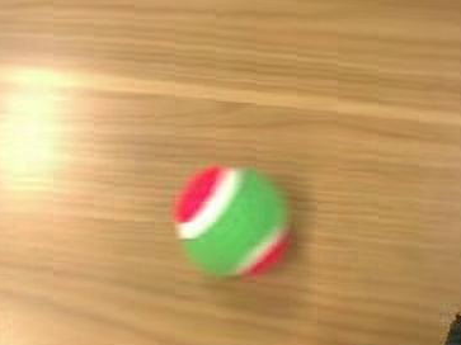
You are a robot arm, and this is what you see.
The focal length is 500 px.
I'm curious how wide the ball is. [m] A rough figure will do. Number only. 0.06
